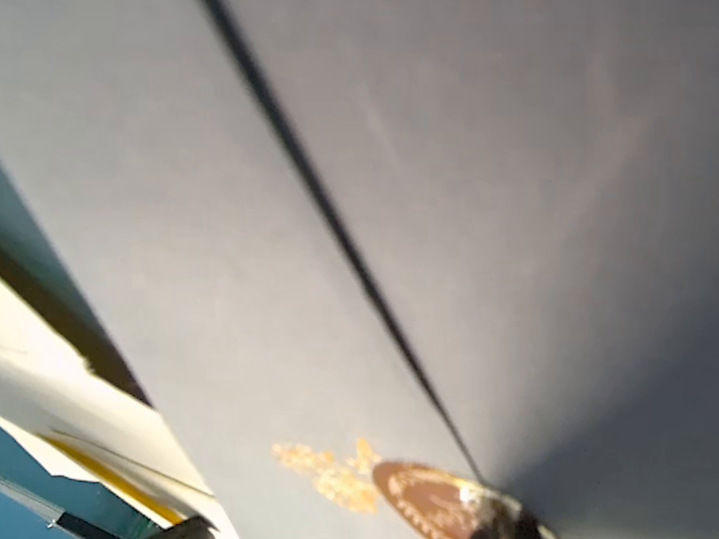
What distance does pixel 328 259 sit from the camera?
0.07 metres

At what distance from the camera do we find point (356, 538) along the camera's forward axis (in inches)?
6.00

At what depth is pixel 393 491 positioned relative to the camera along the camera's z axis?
11.2 cm

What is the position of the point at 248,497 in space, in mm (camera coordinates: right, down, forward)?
(-24, 48, 168)

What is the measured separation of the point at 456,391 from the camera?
73 mm

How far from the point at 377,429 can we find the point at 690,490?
0.04 m

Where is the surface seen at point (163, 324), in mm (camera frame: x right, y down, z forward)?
(-26, 7, 103)

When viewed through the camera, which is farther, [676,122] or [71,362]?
[71,362]

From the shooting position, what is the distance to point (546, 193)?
4.4cm

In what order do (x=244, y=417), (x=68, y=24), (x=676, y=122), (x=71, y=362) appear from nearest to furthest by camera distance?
(x=676, y=122)
(x=68, y=24)
(x=244, y=417)
(x=71, y=362)

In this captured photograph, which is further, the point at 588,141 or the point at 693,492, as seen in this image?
the point at 693,492

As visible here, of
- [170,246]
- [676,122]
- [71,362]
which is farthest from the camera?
[71,362]

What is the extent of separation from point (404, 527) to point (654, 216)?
0.10 m

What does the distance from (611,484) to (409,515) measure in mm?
52

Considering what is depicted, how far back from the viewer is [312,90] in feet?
0.16

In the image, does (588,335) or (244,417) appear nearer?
(588,335)

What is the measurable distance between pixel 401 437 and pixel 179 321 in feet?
0.11

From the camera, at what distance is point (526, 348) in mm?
59

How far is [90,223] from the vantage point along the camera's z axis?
88 mm

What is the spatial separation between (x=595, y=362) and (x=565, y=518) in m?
0.04

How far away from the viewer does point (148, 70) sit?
5.6 centimetres

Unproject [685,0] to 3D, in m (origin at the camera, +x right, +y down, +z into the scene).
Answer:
(0.016, -0.012, 0.029)

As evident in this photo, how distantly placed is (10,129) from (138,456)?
14.3 cm
